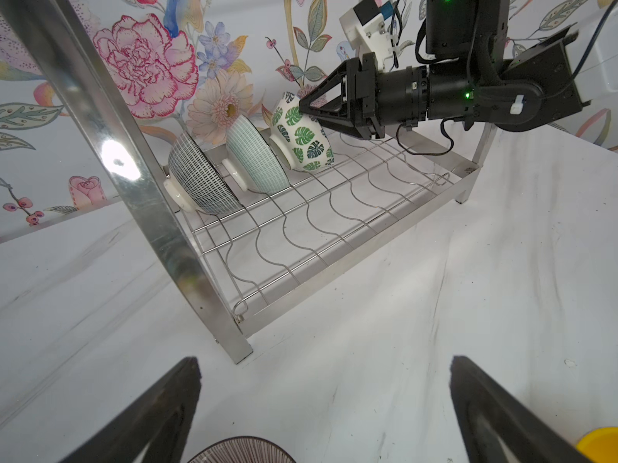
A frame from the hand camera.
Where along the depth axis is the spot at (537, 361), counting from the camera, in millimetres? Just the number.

254

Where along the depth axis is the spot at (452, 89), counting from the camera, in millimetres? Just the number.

261

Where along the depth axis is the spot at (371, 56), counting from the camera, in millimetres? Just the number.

278

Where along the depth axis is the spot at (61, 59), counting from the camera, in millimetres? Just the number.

133

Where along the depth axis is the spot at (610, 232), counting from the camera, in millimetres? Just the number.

342

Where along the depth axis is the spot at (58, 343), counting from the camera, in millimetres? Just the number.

313

